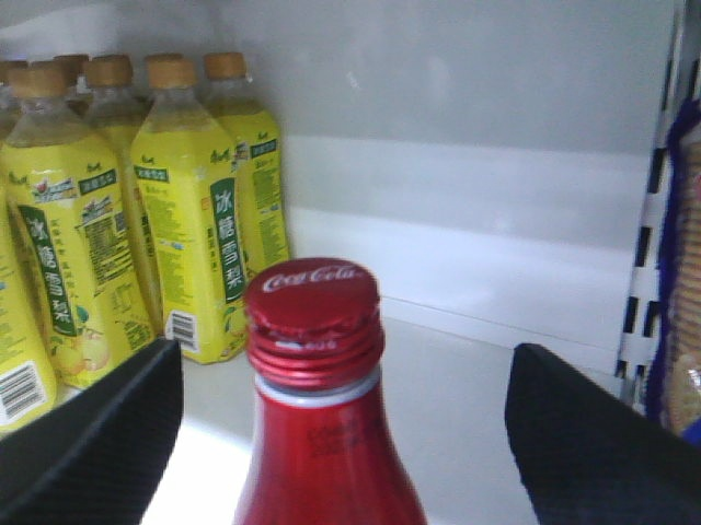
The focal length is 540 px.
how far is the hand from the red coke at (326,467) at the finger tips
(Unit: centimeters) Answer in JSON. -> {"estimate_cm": 2.0}
